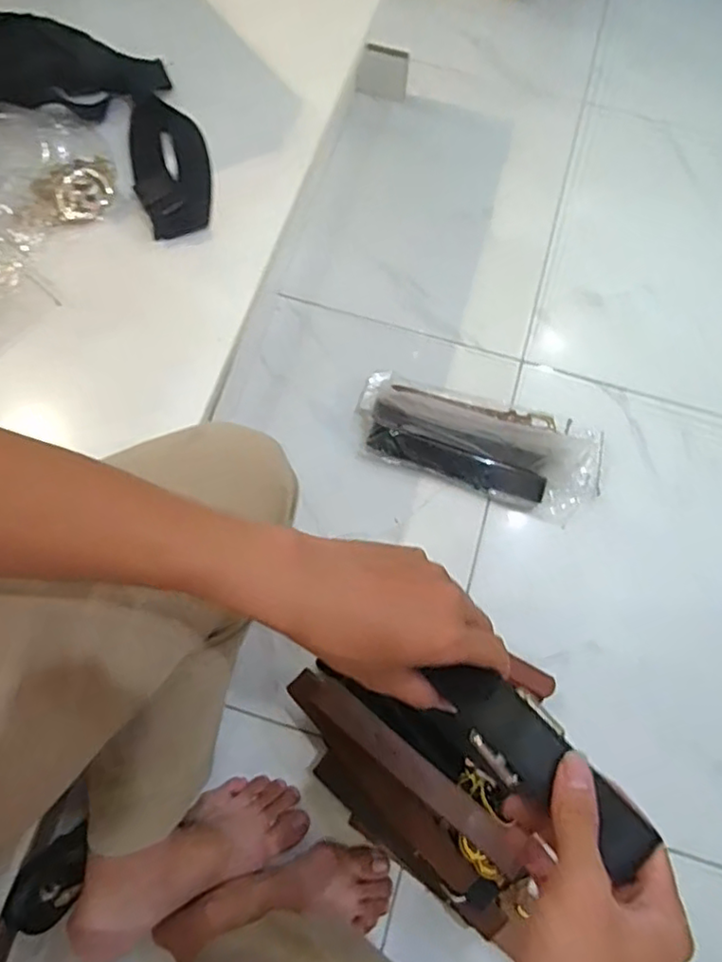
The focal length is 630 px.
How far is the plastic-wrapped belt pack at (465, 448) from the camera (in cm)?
88.4
